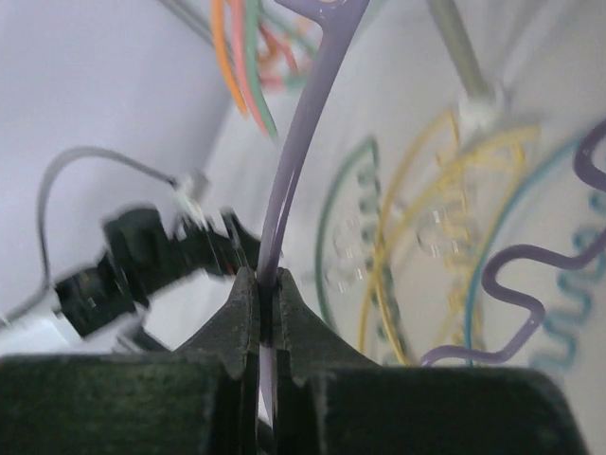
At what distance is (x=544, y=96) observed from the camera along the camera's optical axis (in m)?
0.529

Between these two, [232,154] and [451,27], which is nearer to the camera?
[451,27]

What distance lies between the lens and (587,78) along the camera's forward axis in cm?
50.6

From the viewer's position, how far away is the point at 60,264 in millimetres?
803

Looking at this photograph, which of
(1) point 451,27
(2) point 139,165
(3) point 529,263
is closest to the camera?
(1) point 451,27

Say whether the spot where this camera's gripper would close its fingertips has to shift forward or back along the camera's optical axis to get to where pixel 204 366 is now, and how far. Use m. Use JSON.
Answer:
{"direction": "back", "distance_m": 0.115}

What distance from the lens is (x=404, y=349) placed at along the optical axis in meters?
0.524

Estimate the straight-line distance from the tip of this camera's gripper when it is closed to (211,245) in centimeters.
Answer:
41.7

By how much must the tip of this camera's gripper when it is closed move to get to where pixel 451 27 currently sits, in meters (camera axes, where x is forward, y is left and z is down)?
(0.281, -0.165, -0.222)

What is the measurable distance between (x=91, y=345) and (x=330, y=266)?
61.9 centimetres

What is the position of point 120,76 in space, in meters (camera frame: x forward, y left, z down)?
(0.827, 0.383, -0.317)

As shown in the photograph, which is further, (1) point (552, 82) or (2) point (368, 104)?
(2) point (368, 104)

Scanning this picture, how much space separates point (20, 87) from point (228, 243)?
51.2 centimetres

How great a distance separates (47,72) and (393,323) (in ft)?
2.459

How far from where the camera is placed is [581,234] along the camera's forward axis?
1.495 ft

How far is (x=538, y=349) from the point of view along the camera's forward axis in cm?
44.2

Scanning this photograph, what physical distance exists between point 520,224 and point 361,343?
24.8 cm

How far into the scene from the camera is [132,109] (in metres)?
0.858

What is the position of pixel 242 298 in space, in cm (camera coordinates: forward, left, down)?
(10.8, 1.6, 1.9)

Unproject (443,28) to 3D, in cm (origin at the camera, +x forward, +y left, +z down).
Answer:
(43.1, -14.5, -20.5)

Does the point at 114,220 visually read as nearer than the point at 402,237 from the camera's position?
Yes

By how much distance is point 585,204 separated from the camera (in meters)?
0.463

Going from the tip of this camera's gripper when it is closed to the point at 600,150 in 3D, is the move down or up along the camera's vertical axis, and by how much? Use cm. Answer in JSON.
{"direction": "up", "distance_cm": 10.2}

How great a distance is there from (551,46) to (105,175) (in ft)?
2.646

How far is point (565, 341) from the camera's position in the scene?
43.2cm

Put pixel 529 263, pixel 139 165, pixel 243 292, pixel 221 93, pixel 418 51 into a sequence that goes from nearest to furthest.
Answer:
pixel 243 292
pixel 529 263
pixel 418 51
pixel 139 165
pixel 221 93

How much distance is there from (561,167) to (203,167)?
30.04 inches
